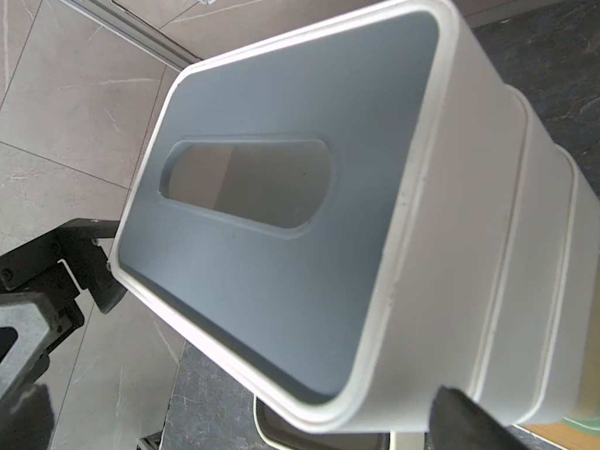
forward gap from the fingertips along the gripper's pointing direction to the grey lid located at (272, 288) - 3.9 cm.
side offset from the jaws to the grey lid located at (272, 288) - 0.8 cm to the right.
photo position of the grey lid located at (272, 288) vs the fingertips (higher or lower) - Higher.
